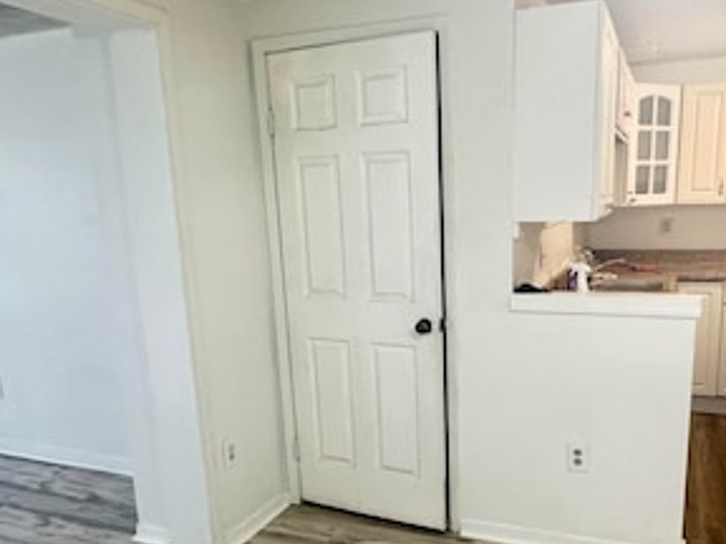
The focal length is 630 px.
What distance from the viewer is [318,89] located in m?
2.83

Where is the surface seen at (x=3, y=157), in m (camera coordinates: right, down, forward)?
(-1.98, -0.61, 3.83)

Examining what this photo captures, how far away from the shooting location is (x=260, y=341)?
9.89 feet

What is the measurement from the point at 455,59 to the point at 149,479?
2.24 metres

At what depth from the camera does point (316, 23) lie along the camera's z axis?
283cm

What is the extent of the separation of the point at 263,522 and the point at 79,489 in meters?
1.23

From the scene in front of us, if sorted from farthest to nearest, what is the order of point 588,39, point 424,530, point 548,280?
point 548,280 > point 424,530 > point 588,39

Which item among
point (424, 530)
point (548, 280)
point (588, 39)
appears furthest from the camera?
point (548, 280)

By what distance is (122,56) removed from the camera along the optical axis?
8.54ft

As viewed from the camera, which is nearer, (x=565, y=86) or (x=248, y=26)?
(x=565, y=86)

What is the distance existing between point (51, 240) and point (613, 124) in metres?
3.04

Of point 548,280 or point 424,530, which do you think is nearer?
point 424,530

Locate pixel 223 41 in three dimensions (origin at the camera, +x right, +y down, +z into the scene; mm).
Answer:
(-568, -958, 2862)

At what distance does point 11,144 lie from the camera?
12.4 feet

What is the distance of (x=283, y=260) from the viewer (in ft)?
9.94

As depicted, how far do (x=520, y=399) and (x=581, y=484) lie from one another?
0.44m

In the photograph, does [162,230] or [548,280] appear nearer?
[162,230]

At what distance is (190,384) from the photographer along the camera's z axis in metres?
2.66

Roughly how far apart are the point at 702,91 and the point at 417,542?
3455mm

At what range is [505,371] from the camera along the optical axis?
2.61m

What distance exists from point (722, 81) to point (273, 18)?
307cm

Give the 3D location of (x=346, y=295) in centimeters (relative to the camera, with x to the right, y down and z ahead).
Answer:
(-5, 12, 288)

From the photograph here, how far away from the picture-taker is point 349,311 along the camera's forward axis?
2.89 m
